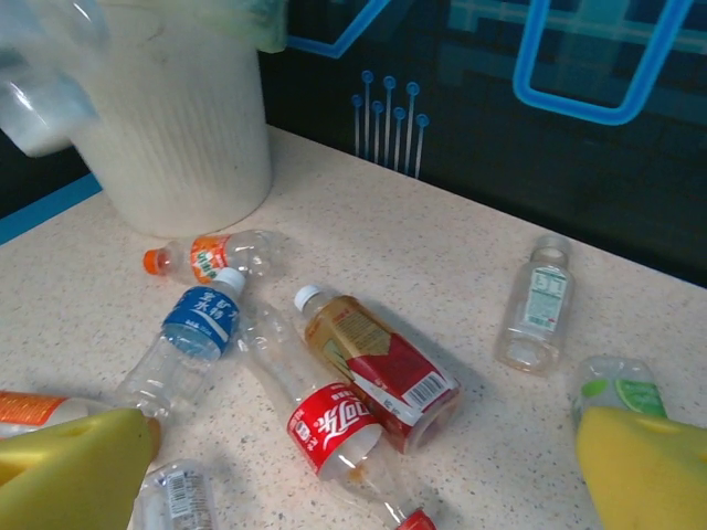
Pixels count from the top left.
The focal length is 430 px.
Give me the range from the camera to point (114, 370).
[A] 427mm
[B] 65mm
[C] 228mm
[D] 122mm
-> A
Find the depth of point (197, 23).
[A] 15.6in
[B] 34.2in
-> A
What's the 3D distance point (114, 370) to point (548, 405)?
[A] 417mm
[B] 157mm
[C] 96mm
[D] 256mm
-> A
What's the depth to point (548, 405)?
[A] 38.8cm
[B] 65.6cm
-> A
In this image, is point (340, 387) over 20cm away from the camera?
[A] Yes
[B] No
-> A
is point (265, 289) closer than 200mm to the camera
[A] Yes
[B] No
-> B
